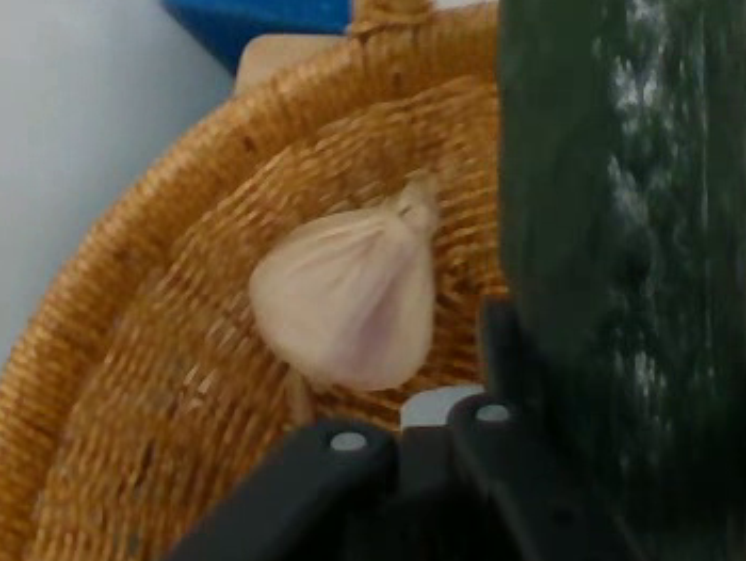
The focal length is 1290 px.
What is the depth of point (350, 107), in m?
0.323
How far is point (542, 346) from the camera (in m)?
0.168
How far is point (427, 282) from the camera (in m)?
0.329
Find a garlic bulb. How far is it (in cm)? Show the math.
Position in the image: (344, 297)
Edges: (248, 288), (435, 282)
Size in pixels = sqrt((435 - 248)^2 + (288 - 282)^2) = 187 px
True size ≈ 4.8 cm
Distance = focal length * true size / size in pixels = 1290 * 4.8 / 187 = 33.1 cm
